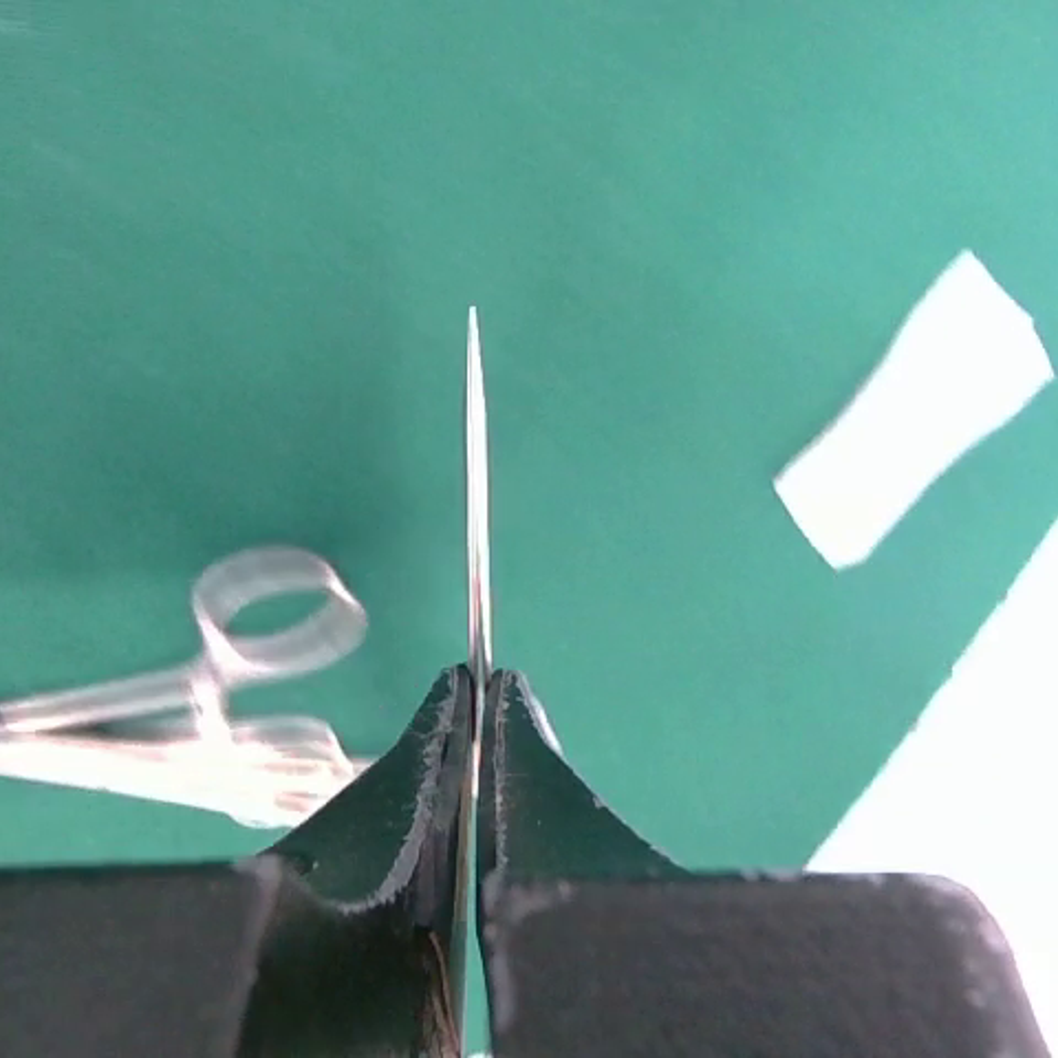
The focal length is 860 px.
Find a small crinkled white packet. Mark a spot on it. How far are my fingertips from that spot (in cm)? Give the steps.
Where the fingertips would meet: at (486, 678), depth: about 14.8 cm
Small crinkled white packet: at (964, 364), depth: about 19.1 cm
Ahead = object depth - fingertip depth = 19.1 - 14.8 = 4.3 cm
Right of the fingertips: about 10.5 cm
Down from the fingertips: about -6.3 cm
Straight-line distance = sqrt(ahead^2 + right^2 + down^2) = sqrt(4.3^2 + 10.5^2 + (-6.3)^2) = 13.0 cm
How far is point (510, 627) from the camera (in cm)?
18.4
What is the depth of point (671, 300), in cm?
15.6
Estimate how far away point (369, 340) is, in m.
0.140
